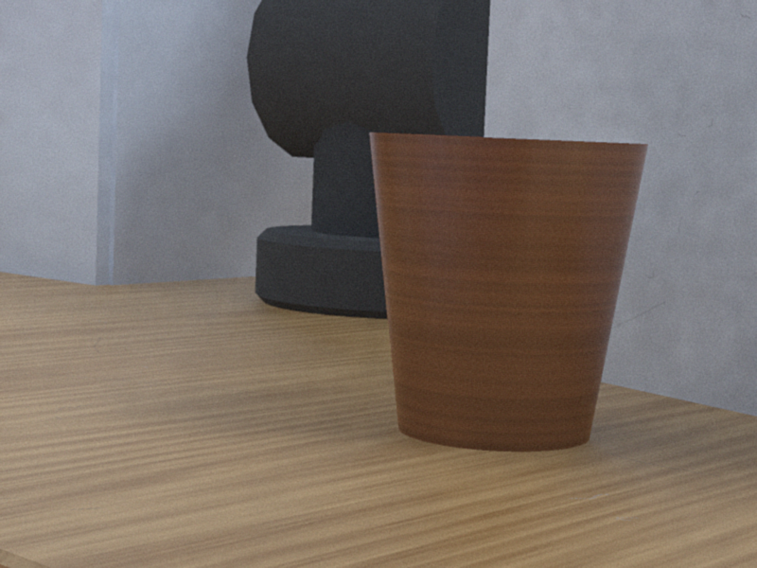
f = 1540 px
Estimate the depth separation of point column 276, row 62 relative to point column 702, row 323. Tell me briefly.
Just about 0.225 m.
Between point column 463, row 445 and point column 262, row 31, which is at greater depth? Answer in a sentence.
That would be point column 262, row 31.
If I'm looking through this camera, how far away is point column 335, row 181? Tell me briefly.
Approximately 0.725 m.
